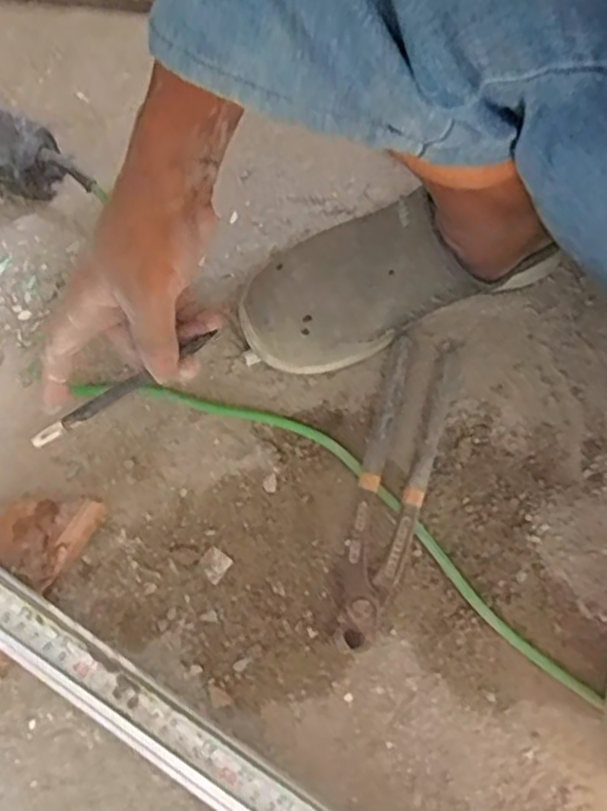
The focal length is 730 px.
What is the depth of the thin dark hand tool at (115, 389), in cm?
45.4
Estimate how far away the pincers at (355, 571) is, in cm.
50.0
